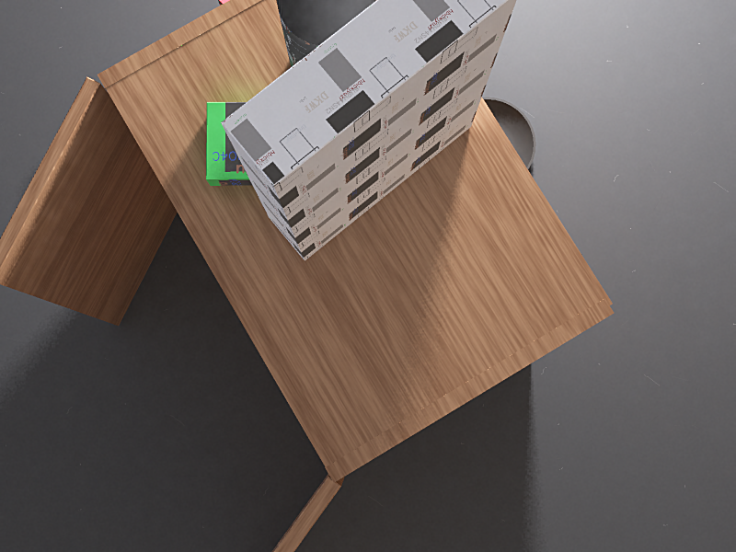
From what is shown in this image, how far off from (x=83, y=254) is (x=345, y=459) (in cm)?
39.8

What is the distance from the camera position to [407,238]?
0.880 metres

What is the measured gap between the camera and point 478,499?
50.64 inches

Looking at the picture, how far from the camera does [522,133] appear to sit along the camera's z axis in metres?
1.338

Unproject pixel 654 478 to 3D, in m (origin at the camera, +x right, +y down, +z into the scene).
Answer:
(0.374, 0.265, 1.290)

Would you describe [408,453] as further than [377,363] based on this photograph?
Yes

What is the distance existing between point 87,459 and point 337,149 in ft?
2.694

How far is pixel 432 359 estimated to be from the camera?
86.6 cm

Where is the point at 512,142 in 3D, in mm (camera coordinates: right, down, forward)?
(197, -182, 1346)

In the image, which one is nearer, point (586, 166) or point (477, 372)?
point (477, 372)

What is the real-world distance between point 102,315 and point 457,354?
543 mm

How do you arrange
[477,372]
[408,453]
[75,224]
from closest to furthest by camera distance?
1. [477,372]
2. [75,224]
3. [408,453]

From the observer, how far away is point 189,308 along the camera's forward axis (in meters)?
1.320

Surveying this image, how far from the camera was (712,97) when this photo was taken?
1.361 m

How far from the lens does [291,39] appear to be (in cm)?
76.9

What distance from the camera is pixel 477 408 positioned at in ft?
4.272

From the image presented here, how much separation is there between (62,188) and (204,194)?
0.146 m

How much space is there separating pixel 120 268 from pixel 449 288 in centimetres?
50.1

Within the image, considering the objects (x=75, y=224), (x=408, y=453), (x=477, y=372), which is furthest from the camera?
(x=408, y=453)

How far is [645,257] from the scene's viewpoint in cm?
133.0

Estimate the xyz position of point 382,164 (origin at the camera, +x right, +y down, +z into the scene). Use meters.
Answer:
(0.011, -0.086, 0.757)

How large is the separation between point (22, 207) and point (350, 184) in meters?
0.330
